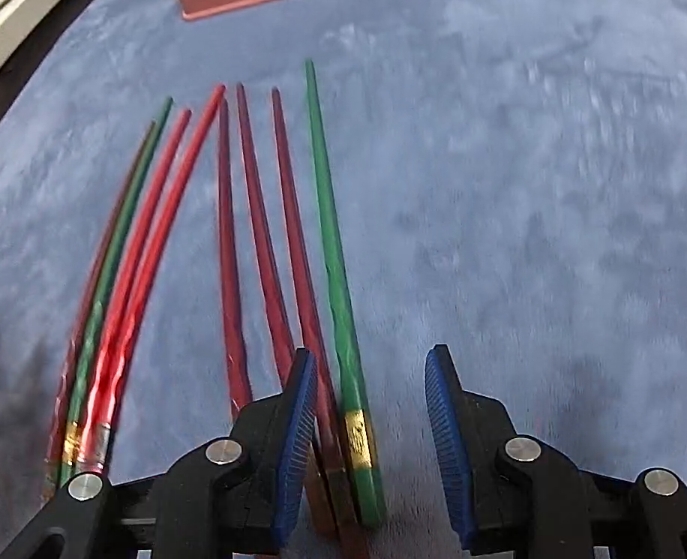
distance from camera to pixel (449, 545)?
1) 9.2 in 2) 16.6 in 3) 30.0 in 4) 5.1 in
4)
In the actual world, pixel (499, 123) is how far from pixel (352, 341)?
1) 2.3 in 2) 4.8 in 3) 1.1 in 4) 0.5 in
2)
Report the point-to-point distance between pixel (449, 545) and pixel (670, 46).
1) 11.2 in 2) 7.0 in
1)
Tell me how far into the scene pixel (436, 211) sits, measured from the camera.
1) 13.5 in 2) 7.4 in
2)
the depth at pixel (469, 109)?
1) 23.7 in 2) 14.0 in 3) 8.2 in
3)
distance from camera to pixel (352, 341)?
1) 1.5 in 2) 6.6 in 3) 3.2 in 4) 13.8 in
2)
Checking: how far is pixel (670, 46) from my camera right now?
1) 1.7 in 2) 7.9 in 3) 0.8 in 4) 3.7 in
2)
